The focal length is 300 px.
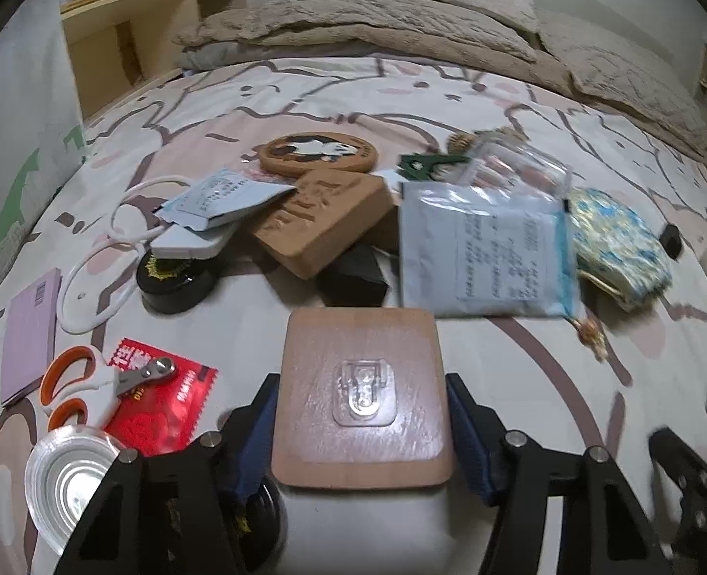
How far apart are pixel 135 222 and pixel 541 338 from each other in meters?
0.27

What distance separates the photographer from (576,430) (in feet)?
0.32

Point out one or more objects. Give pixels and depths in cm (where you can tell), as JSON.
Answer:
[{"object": "patterned bed sheet", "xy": [534, 359], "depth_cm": 12.1}, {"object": "clear plastic hook", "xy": [360, 403]}]

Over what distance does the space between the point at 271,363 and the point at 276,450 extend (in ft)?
0.14

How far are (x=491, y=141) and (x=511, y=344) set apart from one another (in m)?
0.14

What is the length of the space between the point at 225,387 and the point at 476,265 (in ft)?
0.42

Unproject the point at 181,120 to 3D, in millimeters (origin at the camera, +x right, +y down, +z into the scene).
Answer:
(-230, -227, 309)

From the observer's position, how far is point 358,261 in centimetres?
13.7

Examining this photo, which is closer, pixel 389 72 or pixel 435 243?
pixel 435 243

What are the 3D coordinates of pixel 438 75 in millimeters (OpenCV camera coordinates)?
(135, -347, 387)

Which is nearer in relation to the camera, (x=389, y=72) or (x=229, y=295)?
(x=229, y=295)

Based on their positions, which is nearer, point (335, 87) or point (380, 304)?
point (380, 304)

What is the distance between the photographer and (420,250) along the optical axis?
0.14 metres

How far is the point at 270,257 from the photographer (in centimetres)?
16.8

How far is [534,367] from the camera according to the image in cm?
11.8

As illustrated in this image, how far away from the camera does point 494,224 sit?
0.440 ft

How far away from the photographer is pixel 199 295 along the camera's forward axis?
0.475ft

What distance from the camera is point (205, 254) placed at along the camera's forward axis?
0.13 m
